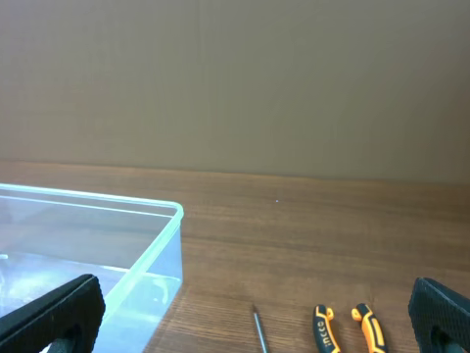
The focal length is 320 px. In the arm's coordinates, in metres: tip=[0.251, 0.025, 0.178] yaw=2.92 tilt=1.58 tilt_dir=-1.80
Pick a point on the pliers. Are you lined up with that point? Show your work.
Pliers: at (363, 317)
Where the gripper would land if lowered vertically: below the picture
Offset right in the picture ≈ 0.099 m
Offset up in the picture ≈ 0.148 m
Picture right, in the arm's axes = (cos(yaw), sin(yaw)) = (cos(2.92), sin(2.92)) = (-0.976, 0.220)
Picture up, in the arm's axes = (-sin(yaw), cos(yaw)) = (-0.220, -0.976)
Move = offset right · picture right + offset up · picture up = 0.099 · (-0.976, 0.220) + 0.148 · (-0.220, -0.976) = (-0.129, -0.123) m
New position = tip + move = (0.251, 0.025) + (-0.129, -0.123) = (0.122, -0.098) m
Length of the move = √((-0.129)² + (-0.123)²) = 0.178 m
Lined up (within 0.02 m)? 0.178 ≥ 0.02, so no
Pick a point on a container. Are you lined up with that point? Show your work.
Container: at (35, 235)
Where the gripper would land if lowered vertically: below the picture
Offset right in the picture ≈ -0.284 m
Offset up in the picture ≈ 0.258 m
Picture right, in the arm's axes = (cos(yaw), sin(yaw)) = (cos(2.92), sin(2.92)) = (-0.976, 0.220)
Picture up, in the arm's axes = (-sin(yaw), cos(yaw)) = (-0.220, -0.976)
Move = offset right · picture right + offset up · picture up = -0.284 · (-0.976, 0.220) + 0.258 · (-0.220, -0.976) = (0.220, -0.314) m
New position = tip + move = (0.251, 0.025) + (0.220, -0.314) = (0.471, -0.289) m
Length of the move = √(0.220² + (-0.314)²) = 0.383 m
Lined up (within 0.02 m)? 0.383 ≥ 0.02, so no
